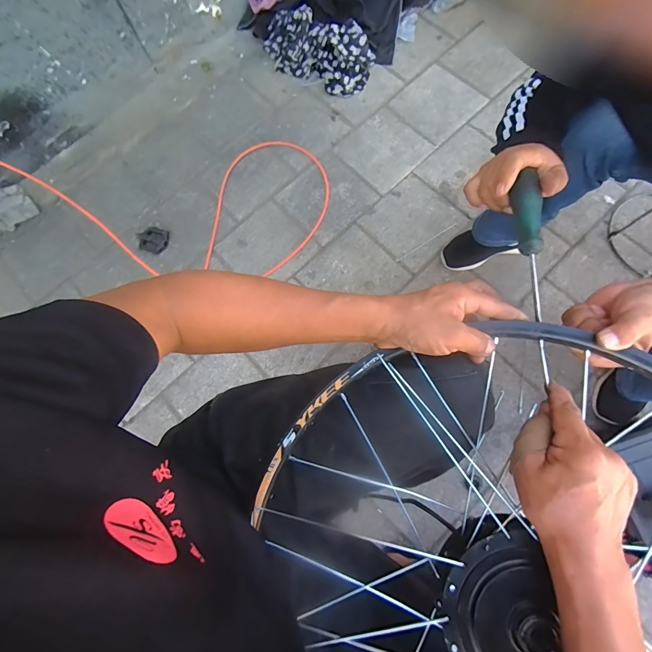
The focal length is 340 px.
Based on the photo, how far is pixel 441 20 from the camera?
124.8 cm

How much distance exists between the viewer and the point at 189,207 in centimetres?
104.8

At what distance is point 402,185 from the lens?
3.427 feet

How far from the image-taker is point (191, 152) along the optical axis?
44.59 inches

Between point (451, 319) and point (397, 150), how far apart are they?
922mm

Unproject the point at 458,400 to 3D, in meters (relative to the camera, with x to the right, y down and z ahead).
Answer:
(0.144, 0.080, 0.373)

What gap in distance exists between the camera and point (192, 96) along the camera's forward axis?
3.908ft

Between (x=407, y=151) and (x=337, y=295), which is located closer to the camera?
(x=337, y=295)

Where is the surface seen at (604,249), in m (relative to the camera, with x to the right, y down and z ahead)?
(0.758, -0.208, 0.937)

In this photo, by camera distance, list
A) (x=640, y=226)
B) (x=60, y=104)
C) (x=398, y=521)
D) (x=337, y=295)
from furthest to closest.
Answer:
(x=60, y=104) → (x=640, y=226) → (x=398, y=521) → (x=337, y=295)

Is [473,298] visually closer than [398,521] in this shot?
Yes

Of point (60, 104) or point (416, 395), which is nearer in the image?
point (416, 395)

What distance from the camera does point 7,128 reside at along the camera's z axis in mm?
996

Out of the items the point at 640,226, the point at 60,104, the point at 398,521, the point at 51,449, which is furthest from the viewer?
the point at 60,104

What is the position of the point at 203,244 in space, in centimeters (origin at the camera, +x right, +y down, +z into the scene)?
(-35.6, -23.7, 100.3)

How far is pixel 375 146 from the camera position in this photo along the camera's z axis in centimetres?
108.1

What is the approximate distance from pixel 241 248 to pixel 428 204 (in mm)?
567

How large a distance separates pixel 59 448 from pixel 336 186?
1.01m

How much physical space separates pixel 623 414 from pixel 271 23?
1602 mm

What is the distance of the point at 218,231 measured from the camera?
1.02m

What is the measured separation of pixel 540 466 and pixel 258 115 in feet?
4.11

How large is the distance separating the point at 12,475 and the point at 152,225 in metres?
1.04

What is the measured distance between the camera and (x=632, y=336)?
33.5cm
